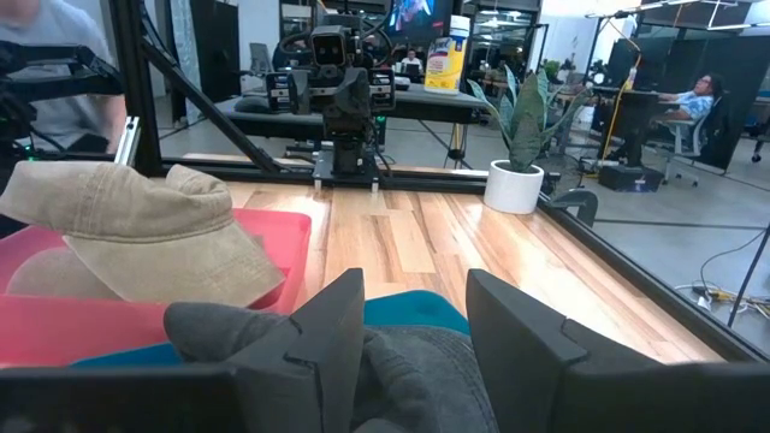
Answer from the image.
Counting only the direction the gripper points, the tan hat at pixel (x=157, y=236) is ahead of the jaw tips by 0.19 meters.
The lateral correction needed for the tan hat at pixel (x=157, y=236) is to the left.
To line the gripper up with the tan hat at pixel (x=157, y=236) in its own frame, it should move 0.19 meters to the left and 0.07 meters down.
